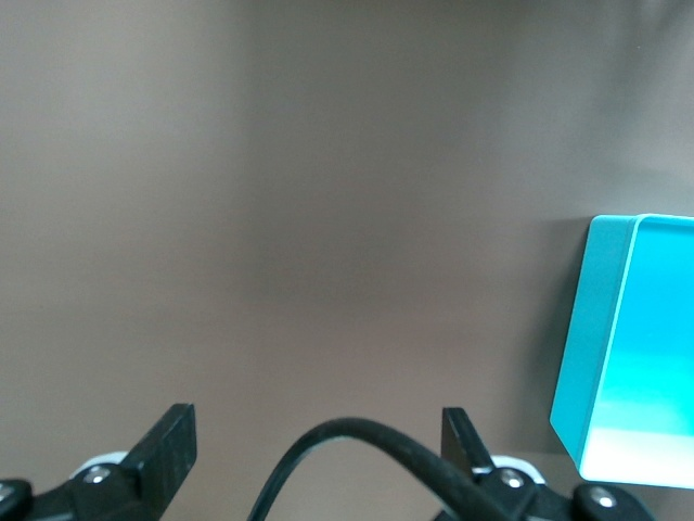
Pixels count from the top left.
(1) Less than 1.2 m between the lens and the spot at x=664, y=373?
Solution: yep
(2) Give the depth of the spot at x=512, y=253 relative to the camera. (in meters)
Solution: I'd estimate 0.494 m.
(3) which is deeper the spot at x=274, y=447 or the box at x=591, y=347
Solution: The spot at x=274, y=447 is further.
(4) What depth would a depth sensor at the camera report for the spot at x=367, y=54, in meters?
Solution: The depth is 0.453 m.
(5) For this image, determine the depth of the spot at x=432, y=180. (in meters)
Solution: It's about 0.479 m away.
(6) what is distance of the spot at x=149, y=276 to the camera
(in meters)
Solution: Roughly 0.504 m from the viewpoint.
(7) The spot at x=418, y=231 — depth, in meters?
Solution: Roughly 0.490 m.
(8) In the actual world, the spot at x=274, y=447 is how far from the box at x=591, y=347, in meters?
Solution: Somewhere around 0.403 m.
